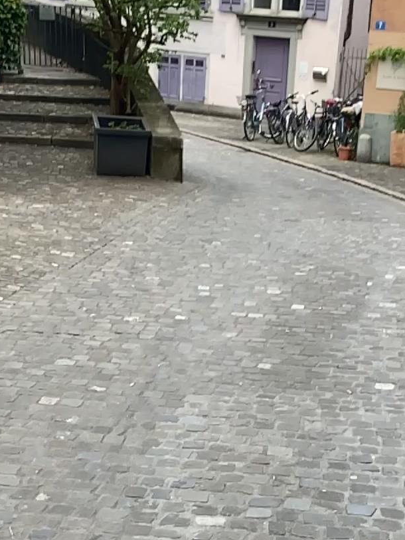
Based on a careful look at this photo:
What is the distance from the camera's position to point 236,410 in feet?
15.0

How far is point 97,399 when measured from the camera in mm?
4624

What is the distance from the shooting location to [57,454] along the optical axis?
4.06 m

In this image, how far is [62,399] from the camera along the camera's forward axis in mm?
4610

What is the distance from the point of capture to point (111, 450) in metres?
4.12
